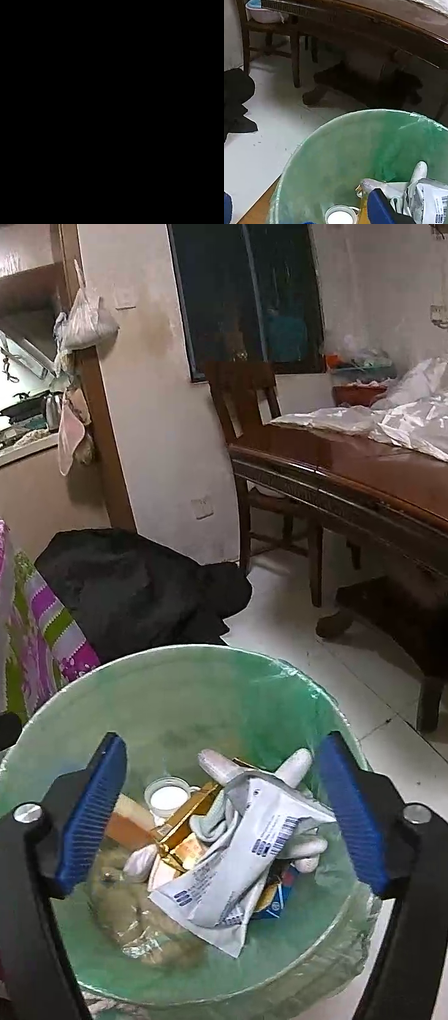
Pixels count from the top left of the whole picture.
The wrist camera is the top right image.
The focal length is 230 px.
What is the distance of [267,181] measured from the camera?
0.997m

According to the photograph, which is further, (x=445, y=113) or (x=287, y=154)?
(x=445, y=113)

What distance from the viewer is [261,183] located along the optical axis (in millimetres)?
984

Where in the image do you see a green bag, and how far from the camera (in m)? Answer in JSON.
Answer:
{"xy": [336, 146], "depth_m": 0.259}

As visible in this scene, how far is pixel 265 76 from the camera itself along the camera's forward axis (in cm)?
159.7

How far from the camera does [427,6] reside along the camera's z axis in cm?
66.6

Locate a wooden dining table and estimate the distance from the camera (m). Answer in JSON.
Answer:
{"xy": [392, 14], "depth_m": 0.523}

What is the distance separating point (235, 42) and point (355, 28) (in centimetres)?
126.4

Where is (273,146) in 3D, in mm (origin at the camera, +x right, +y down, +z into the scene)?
(-321, 178, 1147)

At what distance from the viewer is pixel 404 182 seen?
293mm

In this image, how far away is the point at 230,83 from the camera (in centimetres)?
137.9

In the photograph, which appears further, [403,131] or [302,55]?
[302,55]

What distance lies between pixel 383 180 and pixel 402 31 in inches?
13.75

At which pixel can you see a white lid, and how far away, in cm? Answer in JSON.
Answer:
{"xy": [340, 219], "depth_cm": 28.1}

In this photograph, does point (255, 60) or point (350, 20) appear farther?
point (255, 60)

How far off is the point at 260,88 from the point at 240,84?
0.466 feet

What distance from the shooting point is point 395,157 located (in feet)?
0.998

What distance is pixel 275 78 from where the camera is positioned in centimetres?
157.9

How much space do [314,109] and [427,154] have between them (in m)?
1.110

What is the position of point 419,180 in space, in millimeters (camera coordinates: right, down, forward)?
(106, 81, 262)
